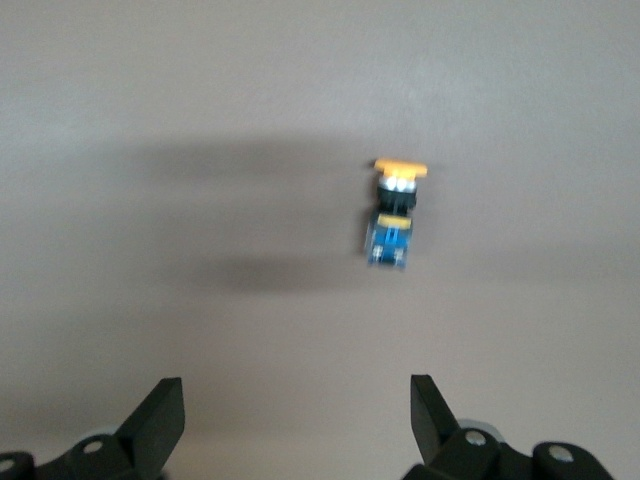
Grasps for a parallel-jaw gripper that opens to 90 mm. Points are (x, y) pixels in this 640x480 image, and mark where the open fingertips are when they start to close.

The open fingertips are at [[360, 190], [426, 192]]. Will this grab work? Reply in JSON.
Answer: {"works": true}

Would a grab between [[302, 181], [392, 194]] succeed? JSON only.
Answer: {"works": false, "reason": "finger_hits_object"}

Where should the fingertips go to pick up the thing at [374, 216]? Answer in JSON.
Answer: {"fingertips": [[357, 208], [423, 212]]}

